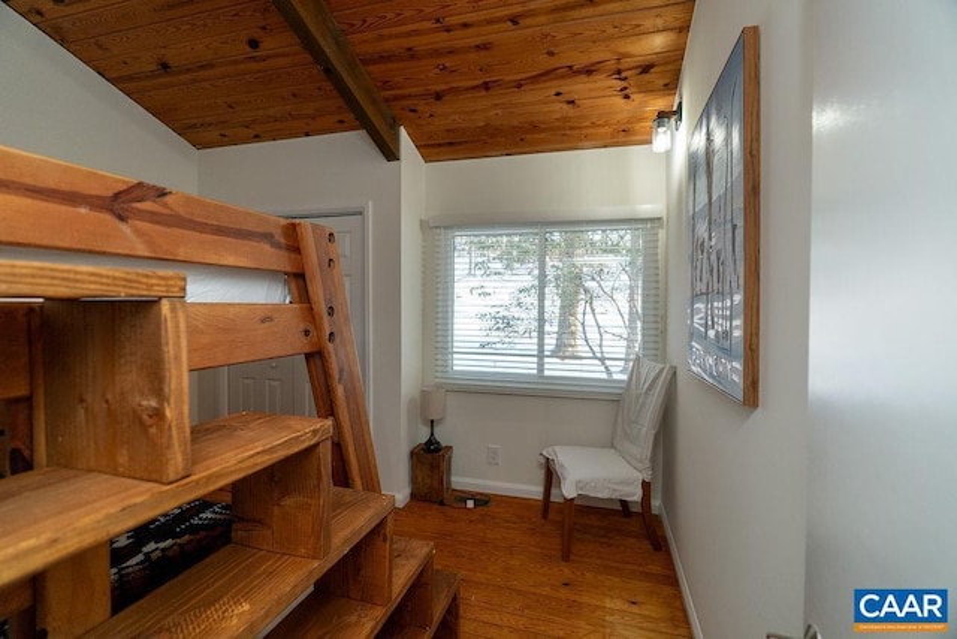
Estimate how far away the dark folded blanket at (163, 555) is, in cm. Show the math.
Opposite edges: (110, 579), (230, 504)
Real size ~ 29.4 cm
Apparent size = sqrt((230 - 110)**2 + (579 - 504)**2) = 142 px
Focal length ~ 400 px
Depth = focal length * real size / apparent size = 400 * 29.4 / 142 = 82.8 cm
